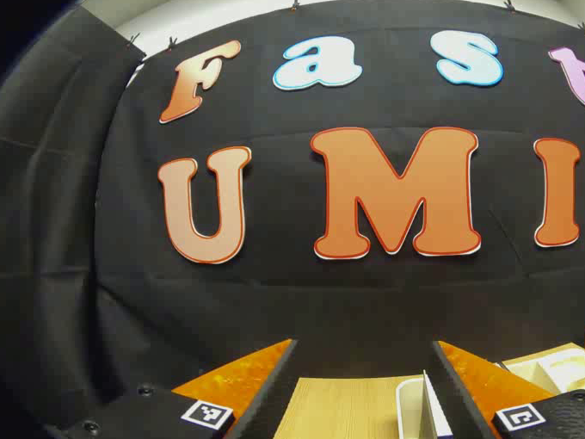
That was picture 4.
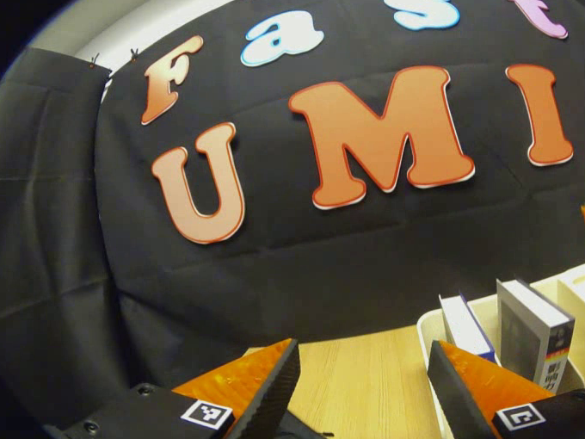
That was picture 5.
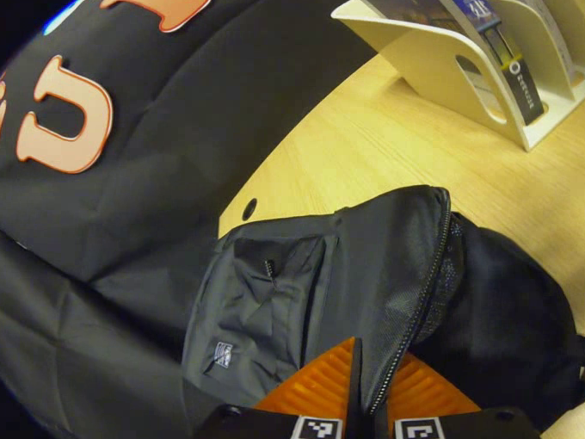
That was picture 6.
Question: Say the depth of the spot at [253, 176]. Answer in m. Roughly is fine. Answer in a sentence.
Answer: The spot at [253, 176] sits about 0.71 m away.

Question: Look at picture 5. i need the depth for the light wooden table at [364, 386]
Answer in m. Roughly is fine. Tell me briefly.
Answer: Looks like 0.46 m.

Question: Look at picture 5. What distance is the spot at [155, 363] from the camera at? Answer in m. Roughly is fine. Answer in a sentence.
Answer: I'd estimate 0.87 m.

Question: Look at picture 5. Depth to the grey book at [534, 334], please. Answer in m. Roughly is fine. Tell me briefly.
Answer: Roughly 0.17 m.

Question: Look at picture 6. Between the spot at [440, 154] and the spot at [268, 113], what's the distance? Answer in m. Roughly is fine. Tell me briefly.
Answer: Looks like 0.45 m.

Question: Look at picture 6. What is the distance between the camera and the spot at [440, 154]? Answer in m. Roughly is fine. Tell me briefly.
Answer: About 0.27 m from the camera.

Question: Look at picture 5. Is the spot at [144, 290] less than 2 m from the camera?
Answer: yes

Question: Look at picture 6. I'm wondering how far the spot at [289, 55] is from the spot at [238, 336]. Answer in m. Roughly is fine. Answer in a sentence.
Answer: That's roughly 0.60 m.

